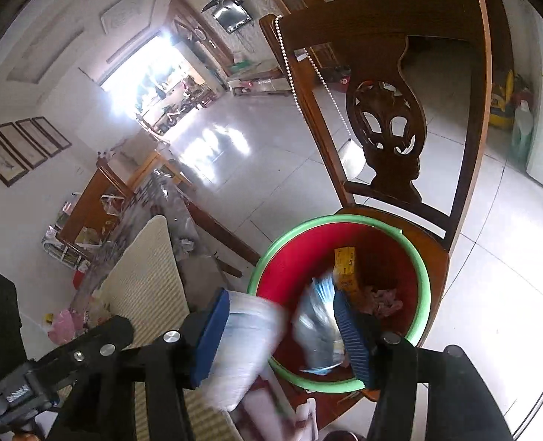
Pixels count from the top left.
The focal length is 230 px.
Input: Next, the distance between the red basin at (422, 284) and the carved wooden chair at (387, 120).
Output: About 304 mm
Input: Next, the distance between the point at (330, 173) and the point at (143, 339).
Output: About 567 mm
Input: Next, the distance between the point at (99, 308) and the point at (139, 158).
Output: About 3135 mm
